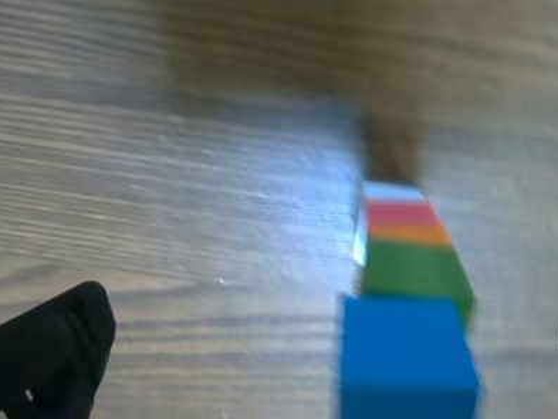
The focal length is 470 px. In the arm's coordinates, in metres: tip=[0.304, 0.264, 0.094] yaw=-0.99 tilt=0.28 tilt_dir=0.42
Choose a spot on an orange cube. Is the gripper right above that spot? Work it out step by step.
Orange cube: at (408, 233)
Spot straight below the gripper: (346, 154)
Error right in the image ≈ 0.020 m
Error up in the image ≈ -0.008 m
Image right, in the arm's axes = (cos(yaw), sin(yaw)) = (cos(-0.99), sin(-0.99)) = (0.549, -0.836)
Image up, in the arm's axes = (-sin(yaw), cos(yaw)) = (0.836, 0.549)
Move = error right × image right + error up × image up = 0.020 × (0.549, -0.836) + (-0.008) × (0.836, 0.549) = (0.004, -0.021) m
Target = tip + move = (0.304, 0.264) + (0.004, -0.021) = (0.308, 0.243) m
Length of the move = √(0.004² + (-0.021)²) = 0.021 m
Lined up (within 0.02 m)? 0.021 ≥ 0.02, so no
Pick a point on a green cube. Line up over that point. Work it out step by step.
Green cube: at (419, 276)
Spot straight below the gripper: (346, 154)
Error right in the image ≈ 0.020 m
Error up in the image ≈ -0.010 m
Image right, in the arm's axes = (cos(yaw), sin(yaw)) = (cos(-0.99), sin(-0.99)) = (0.549, -0.836)
Image up, in the arm's axes = (-sin(yaw), cos(yaw)) = (0.836, 0.549)
Move = error right × image right + error up × image up = 0.020 × (0.549, -0.836) + (-0.010) × (0.836, 0.549) = (0.003, -0.022) m
Target = tip + move = (0.304, 0.264) + (0.003, -0.022) = (0.307, 0.242) m
Length of the move = √(0.003² + (-0.022)²) = 0.022 m
Lined up before the move (within 0.02 m)? 0.022 ≥ 0.02, so no
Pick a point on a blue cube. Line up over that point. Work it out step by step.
Blue cube: at (408, 348)
Spot straight below the gripper: (346, 154)
Error right in the image ≈ 0.014 m
Error up in the image ≈ -0.011 m
Image right, in the arm's axes = (cos(yaw), sin(yaw)) = (cos(-0.99), sin(-0.99)) = (0.549, -0.836)
Image up, in the arm's axes = (-sin(yaw), cos(yaw)) = (0.836, 0.549)
Move = error right × image right + error up × image up = 0.014 × (0.549, -0.836) + (-0.011) × (0.836, 0.549) = (-0.002, -0.018) m
Target = tip + move = (0.304, 0.264) + (-0.002, -0.018) = (0.302, 0.246) m
Length of the move = √((-0.002)² + (-0.018)²) = 0.018 m
Lined up before the move (within 0.02 m)? 0.018 < 0.02, so yes
